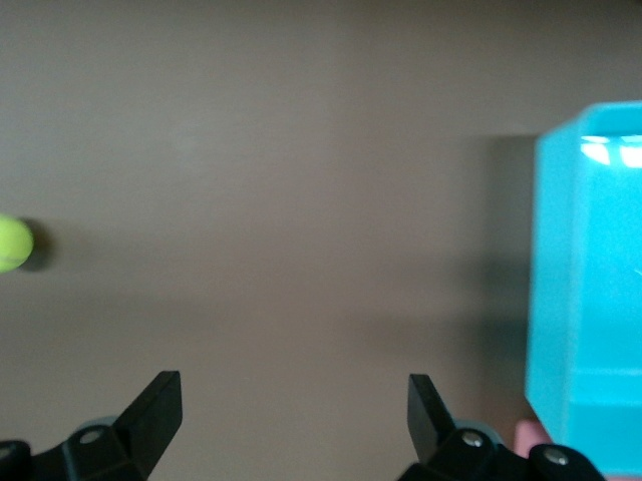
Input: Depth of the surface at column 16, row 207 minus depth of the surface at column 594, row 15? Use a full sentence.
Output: Taking the surface at column 594, row 15 as the reference, the surface at column 16, row 207 is farther away by 0.072 m.
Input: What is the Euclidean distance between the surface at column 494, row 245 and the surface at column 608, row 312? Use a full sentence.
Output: The segment joining the surface at column 494, row 245 and the surface at column 608, row 312 has a length of 0.157 m.
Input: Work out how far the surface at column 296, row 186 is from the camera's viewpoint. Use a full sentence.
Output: The depth at the surface at column 296, row 186 is 0.464 m.
